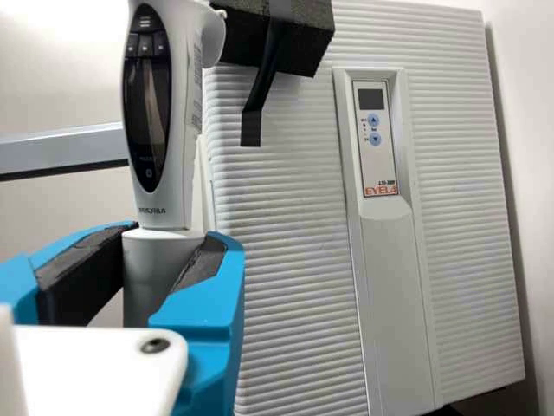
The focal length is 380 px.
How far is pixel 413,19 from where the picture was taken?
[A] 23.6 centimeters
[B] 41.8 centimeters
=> B
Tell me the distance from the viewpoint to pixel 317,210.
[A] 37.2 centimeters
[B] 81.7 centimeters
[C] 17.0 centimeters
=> A
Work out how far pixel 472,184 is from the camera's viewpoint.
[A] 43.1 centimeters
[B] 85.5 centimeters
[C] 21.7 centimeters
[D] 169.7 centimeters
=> A
